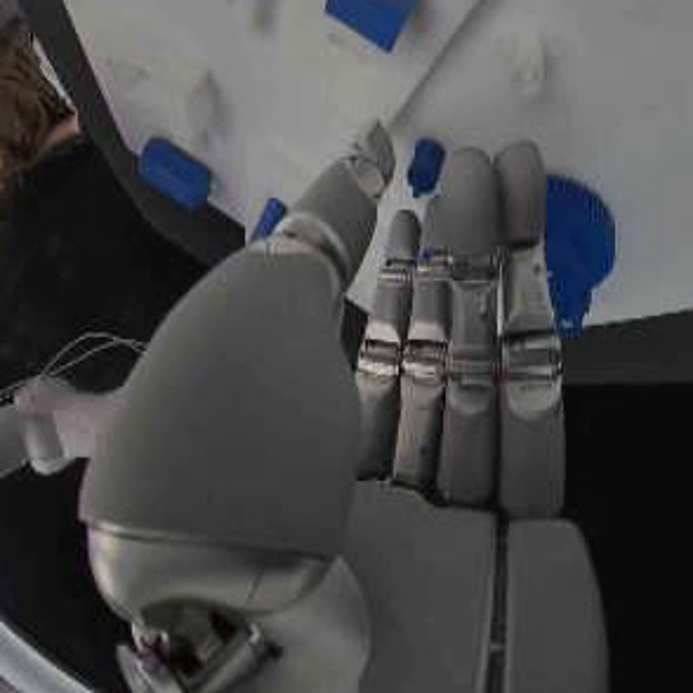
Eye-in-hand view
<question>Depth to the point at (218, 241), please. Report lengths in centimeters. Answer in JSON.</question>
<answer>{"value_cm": 45.4}</answer>
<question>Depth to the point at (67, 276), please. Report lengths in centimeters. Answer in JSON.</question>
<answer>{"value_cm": 109.8}</answer>
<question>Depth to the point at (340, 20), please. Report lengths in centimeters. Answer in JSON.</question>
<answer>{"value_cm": 6.7}</answer>
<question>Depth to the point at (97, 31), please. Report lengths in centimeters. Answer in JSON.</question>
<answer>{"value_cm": 12.5}</answer>
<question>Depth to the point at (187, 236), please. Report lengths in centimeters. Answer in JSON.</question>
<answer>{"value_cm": 52.5}</answer>
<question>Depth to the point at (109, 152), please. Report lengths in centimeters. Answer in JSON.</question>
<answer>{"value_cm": 33.6}</answer>
